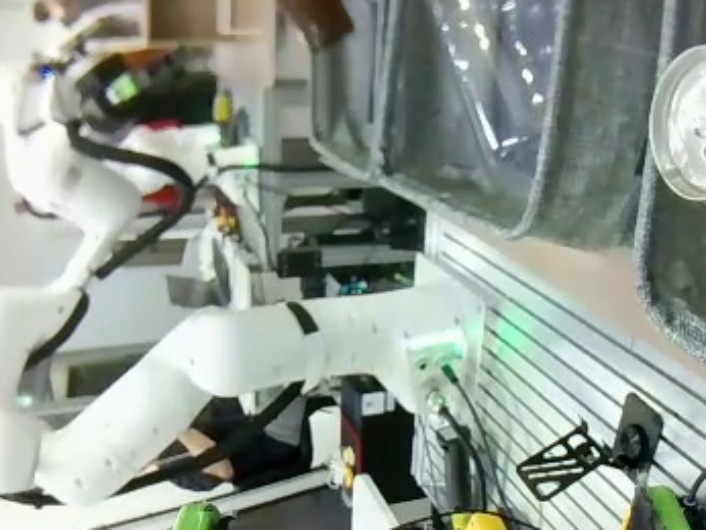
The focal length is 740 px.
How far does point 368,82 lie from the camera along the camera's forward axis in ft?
3.016

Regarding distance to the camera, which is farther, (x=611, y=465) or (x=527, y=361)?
(x=527, y=361)

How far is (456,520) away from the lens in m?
0.999

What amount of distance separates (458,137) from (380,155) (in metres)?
0.071

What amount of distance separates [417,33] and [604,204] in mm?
301

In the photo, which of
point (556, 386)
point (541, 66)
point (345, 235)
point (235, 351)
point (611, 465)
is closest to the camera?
point (541, 66)

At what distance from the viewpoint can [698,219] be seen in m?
0.347

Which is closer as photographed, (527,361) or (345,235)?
(527,361)

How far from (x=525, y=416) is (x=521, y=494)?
0.108 metres

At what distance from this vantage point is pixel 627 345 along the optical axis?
69.4 centimetres

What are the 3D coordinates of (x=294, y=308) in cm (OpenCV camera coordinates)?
(-7.7, 5.7, 98.7)

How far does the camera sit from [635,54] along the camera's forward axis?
1.189ft

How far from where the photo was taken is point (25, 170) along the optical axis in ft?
3.153

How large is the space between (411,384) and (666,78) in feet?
2.599

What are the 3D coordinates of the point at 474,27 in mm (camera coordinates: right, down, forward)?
(101, -206, 615)

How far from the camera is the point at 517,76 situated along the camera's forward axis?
587mm

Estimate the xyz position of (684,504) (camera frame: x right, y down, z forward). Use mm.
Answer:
(294, 209, 592)

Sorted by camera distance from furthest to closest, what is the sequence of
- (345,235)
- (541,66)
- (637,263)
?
1. (345,235)
2. (541,66)
3. (637,263)

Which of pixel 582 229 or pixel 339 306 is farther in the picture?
pixel 339 306

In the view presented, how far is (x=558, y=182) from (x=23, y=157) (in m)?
0.807

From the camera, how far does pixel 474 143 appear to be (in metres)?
0.637

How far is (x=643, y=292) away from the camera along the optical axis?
13.53 inches

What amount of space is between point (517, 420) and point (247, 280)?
5.558 ft
